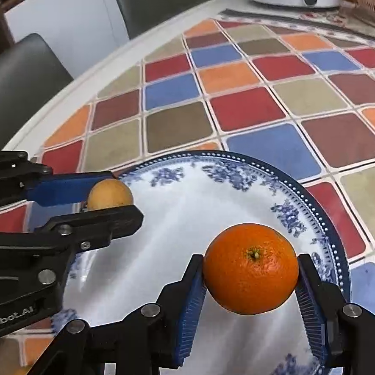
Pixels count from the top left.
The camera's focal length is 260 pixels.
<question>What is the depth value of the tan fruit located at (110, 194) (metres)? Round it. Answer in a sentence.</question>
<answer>In this image, the depth of the tan fruit located at (110, 194) is roughly 0.16m.</answer>
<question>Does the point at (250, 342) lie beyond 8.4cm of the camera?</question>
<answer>yes</answer>
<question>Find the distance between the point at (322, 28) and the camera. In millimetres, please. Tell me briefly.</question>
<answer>The point at (322, 28) is at a depth of 378mm.</answer>
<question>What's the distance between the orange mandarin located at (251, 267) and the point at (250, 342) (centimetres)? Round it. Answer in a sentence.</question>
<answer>Taking depth into account, the orange mandarin located at (251, 267) and the point at (250, 342) are 8cm apart.</answer>
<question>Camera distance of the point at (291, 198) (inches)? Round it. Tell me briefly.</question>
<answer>The point at (291, 198) lies at roughly 7in from the camera.</answer>
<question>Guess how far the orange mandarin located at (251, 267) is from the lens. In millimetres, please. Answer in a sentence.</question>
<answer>From the viewpoint of this photo, the orange mandarin located at (251, 267) is 94mm away.</answer>
